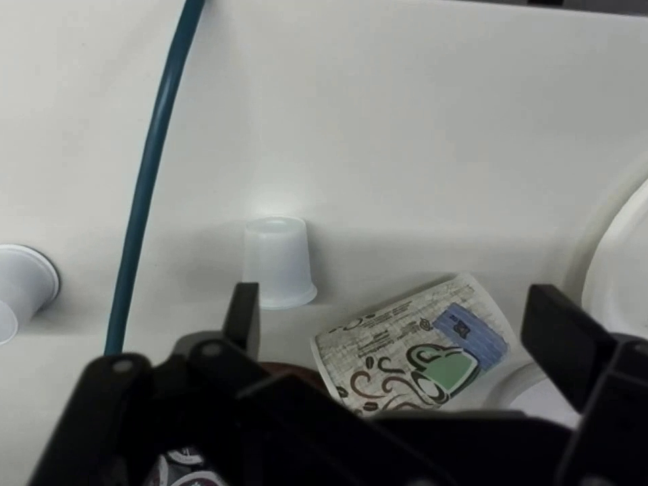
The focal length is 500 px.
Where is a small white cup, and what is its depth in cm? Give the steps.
Position in the image: (275, 235)
Endpoints: (244, 268), (308, 257)
Size in the image = sqrt((308 - 244)**2 + (268 - 257)**2) = 65 px
Actual size ~ 3.9 cm
Depth = focal length * actual size / size in the image = 500 * 3.9 / 65 = 30.0 cm
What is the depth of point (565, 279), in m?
0.358
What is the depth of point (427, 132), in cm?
29.5
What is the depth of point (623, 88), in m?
0.292
